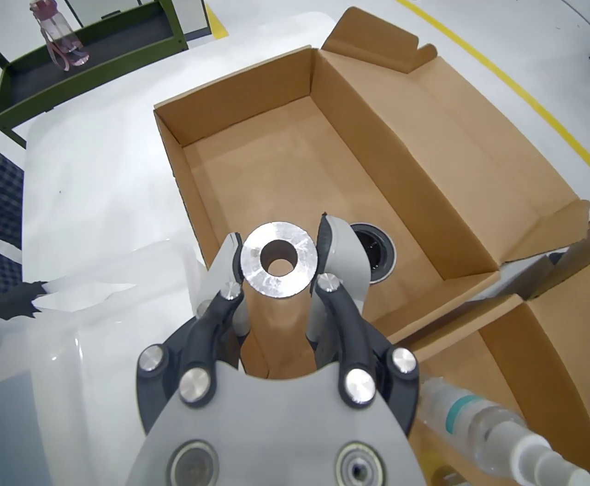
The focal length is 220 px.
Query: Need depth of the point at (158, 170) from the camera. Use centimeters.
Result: 30.4 centimeters.
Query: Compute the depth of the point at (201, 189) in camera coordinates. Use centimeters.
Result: The camera is 28.3 centimeters from the point at (201, 189).
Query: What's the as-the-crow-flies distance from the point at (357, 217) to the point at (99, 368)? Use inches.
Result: It comes to 12.9 inches.
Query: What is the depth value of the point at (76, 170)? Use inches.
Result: Depth: 12.4 inches.
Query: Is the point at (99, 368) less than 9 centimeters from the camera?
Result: no
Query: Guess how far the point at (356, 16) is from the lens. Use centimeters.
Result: Roughly 24.8 centimeters from the viewpoint.
